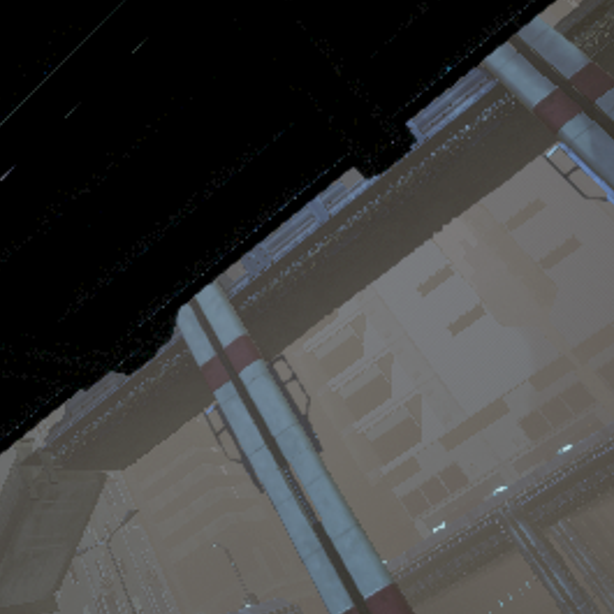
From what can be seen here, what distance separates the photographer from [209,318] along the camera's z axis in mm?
27069

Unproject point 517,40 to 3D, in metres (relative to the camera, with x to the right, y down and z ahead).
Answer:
(6.51, -8.62, 24.39)

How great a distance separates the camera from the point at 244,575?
78388 mm

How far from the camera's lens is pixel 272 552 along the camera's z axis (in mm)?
82465

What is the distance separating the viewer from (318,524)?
2411cm

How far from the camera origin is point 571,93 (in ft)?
77.1

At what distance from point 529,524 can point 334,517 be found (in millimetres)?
27658

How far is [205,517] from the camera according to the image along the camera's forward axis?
81.1 metres

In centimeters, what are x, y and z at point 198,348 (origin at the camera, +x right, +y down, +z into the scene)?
(-418, 145, 2702)

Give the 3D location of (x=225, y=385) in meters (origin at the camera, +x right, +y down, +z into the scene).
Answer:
(-3.07, 2.68, 26.31)

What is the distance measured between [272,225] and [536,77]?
76.1 ft

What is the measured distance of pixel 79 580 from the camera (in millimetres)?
53640

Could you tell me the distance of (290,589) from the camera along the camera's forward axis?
78532mm

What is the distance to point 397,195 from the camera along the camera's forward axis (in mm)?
26861
